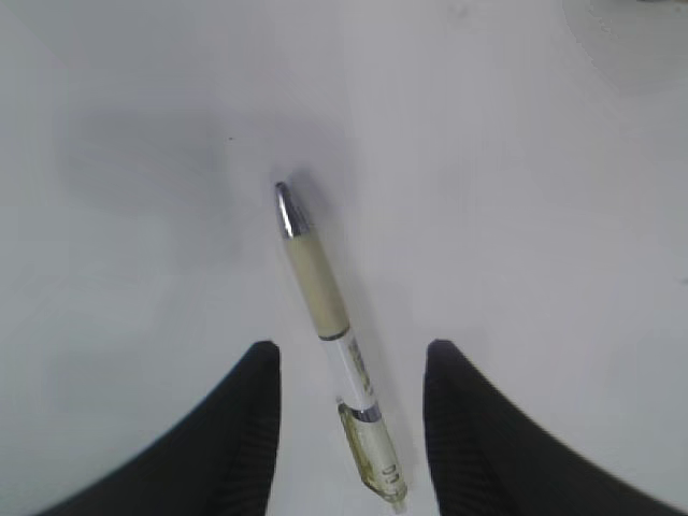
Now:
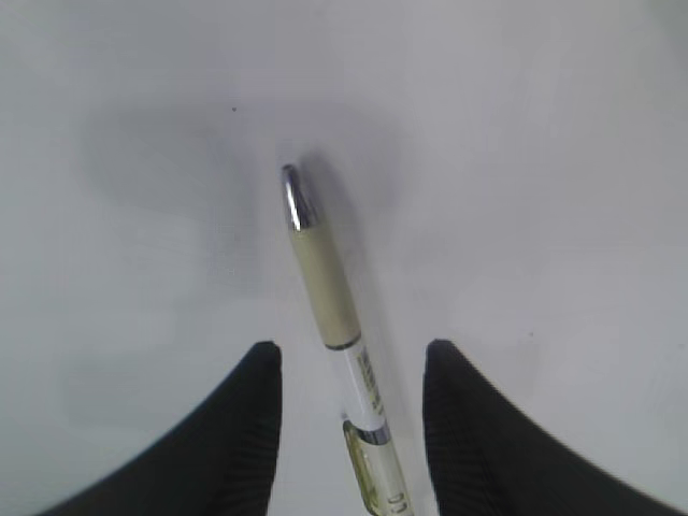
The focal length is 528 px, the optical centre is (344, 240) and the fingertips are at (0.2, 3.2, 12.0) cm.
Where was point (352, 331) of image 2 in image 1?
[342, 323]
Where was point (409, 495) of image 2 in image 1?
[400, 466]
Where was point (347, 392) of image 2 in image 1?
[341, 378]
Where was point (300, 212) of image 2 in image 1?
[292, 221]
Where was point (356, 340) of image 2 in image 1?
[346, 330]
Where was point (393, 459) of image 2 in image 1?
[385, 434]
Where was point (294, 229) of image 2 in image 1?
[287, 237]
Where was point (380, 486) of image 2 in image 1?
[374, 459]
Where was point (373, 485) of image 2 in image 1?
[368, 460]
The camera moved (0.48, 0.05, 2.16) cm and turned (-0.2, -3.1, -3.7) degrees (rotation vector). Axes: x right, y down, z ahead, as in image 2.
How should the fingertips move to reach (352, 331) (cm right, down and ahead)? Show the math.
In image 1: (342, 323)
Lens distortion: small
Corrected for the turn = (342, 323) rotated by (0.2, 3.1, 3.7) degrees = (365, 322)
Shift in x = 365 - 352 = 13 px
Pixels from centre = 365 - 344 = 21 px
Depth = (focal length * move right - pixels from centre * move ahead) / shift = (528 * 0.48 - 21 * 2.16) / 13 = (253.44 - 45.36) / 13 = 208.08 / 13 = 16.0 cm
Right of the camera = (x - centre x) * depth / focal length = (352 - 344) * 16.0 / 528 = 0.2 cm
Down from the camera = (y - centre y) * depth / focal length = (331 - 240) * 16.0 / 528 = 2.8 cm
Offset = (right, down, depth) - fingertips = (0.2, 2.8, 16.0) - (0.2, 3.2, 12.0) = (0.0, -0.4, 4.0) cm
If I closed now, would that point be between the fingertips? no
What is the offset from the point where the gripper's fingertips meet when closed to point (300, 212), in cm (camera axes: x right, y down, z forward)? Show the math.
In image 1: (292, 221)
Lens distortion: small
Corrected for the turn = (292, 221) rotated by (0.2, 3.1, 3.7) degrees = (322, 217)
Shift in x = 322 - 300 = 22 px
Pixels from centre = 322 - 344 = -22 px
Depth = (focal length * move right - pixels from centre * move ahead) / shift = (528 * 0.48 - (-22) * 2.16) / 22 = (253.44 - (-47.52)) / 22 = 300.96 / 22 = 13.7 cm
Right of the camera = (x - centre x) * depth / focal length = (300 - 344) * 13.7 / 528 = -1.1 cm
Down from the camera = (y - centre y) * depth / focal length = (212 - 240) * 13.7 / 528 = -0.7 cm
Offset = (right, down, depth) - fingertips = (-1.1, -0.7, 13.7) - (0.2, 3.2, 12.0) = (-1.3, -3.9, 1.7) cm
If I closed now, would that point be between the fingertips? no
